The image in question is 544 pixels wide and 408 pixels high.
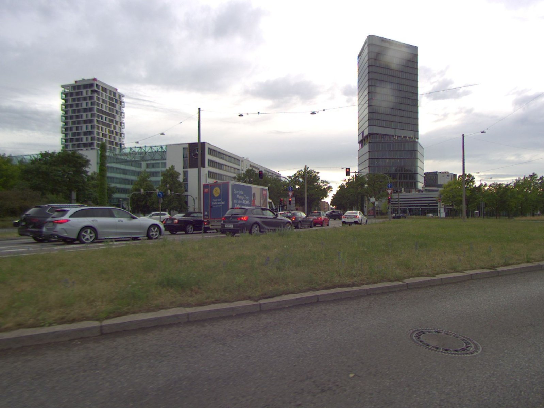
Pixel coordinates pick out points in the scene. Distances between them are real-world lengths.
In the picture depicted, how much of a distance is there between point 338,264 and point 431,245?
15.2 feet

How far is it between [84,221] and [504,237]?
1585 centimetres

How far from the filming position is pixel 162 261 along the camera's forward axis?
20.8 ft

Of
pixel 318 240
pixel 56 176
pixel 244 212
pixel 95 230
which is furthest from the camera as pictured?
pixel 56 176

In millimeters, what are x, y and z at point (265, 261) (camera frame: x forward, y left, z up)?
(6859, 131, -1137)

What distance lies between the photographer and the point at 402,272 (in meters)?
6.58

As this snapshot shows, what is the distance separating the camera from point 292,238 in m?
10.8

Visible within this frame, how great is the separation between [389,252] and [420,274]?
2309 mm

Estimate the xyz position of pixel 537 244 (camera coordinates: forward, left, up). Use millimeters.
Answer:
(10992, -8802, -1302)

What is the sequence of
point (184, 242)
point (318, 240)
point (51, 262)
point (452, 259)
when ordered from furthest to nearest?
point (318, 240) → point (184, 242) → point (452, 259) → point (51, 262)

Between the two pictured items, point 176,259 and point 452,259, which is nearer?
point 176,259

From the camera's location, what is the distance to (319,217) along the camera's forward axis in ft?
107

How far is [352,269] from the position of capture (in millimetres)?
6612

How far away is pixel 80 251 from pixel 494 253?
33.9ft

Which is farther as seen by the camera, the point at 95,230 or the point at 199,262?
the point at 95,230

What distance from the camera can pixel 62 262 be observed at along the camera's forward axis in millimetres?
6313

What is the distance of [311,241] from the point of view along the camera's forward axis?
33.3ft

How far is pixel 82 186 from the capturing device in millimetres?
59993

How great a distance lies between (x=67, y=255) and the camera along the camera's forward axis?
7.00 m

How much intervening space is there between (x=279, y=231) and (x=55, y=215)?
8.30 metres

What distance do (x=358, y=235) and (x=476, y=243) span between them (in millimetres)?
3777

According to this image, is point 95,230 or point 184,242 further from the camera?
point 95,230

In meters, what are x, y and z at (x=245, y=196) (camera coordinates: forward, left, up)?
(20.78, 1.61, 0.44)
